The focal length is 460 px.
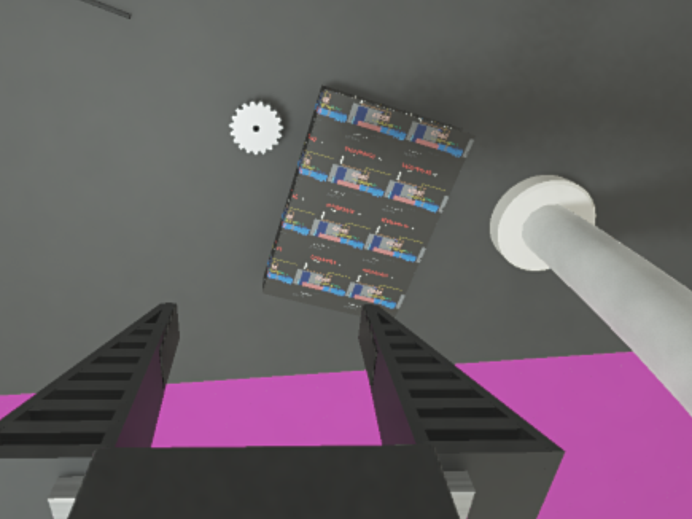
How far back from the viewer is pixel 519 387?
148.2cm

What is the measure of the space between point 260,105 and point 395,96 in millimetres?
115

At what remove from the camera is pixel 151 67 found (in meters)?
0.348

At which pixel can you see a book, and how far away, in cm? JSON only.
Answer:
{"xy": [361, 204], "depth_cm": 39.6}

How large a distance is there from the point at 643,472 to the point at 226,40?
77.32 inches

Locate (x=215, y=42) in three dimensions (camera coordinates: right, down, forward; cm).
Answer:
(-10.5, -17.3, 34.7)

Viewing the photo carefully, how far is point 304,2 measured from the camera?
344mm

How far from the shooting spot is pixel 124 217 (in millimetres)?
400

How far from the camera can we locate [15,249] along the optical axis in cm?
39.9

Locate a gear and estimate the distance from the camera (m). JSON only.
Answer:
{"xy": [256, 134], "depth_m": 0.364}

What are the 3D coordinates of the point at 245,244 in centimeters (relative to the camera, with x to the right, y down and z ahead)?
(-9.8, -1.5, 43.0)

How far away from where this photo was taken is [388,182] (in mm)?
390

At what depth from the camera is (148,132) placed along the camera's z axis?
370 mm

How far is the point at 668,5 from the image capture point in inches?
15.25
